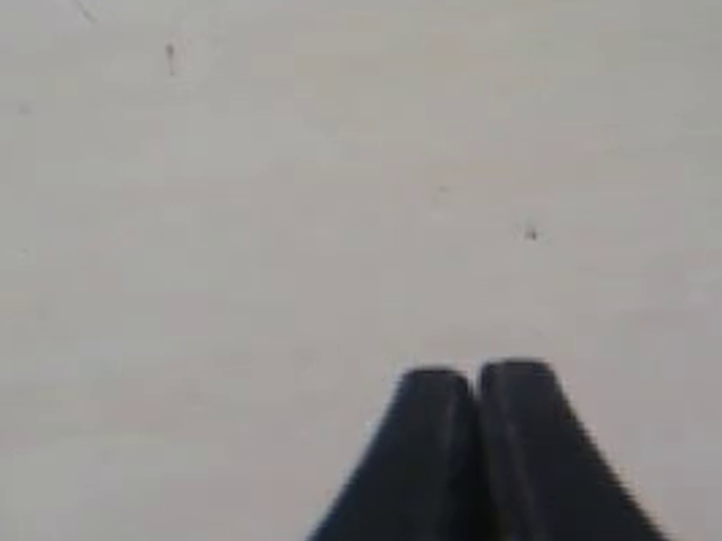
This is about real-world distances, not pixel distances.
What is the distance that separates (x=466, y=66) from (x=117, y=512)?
0.21 meters

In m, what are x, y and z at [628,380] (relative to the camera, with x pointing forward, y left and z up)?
(0.363, -0.072, -0.030)

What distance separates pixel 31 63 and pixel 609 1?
22.9 centimetres

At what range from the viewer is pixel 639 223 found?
409 millimetres

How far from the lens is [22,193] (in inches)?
18.37

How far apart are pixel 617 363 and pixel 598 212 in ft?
0.21

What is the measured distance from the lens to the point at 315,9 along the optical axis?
53.5 centimetres

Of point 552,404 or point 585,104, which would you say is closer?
point 552,404

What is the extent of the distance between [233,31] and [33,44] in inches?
3.19

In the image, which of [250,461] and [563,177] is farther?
[563,177]

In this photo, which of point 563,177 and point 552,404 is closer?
point 552,404

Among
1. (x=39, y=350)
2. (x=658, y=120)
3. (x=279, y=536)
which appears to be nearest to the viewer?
(x=279, y=536)

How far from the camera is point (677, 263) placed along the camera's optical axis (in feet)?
1.29

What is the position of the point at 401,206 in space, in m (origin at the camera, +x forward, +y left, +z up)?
(0.431, -0.013, 0.020)

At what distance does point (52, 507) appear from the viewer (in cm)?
36.1

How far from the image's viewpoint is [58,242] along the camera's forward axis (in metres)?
0.44

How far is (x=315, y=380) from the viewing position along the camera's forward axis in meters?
0.38

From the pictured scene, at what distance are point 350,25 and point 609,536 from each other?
0.45 m

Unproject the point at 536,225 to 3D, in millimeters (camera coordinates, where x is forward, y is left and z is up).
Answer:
(415, -55, 14)

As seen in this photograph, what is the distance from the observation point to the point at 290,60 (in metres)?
0.51

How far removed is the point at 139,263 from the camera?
42.9cm

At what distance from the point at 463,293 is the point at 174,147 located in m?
0.13

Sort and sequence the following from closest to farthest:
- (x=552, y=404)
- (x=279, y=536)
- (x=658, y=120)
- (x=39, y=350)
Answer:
(x=552, y=404) < (x=279, y=536) < (x=39, y=350) < (x=658, y=120)
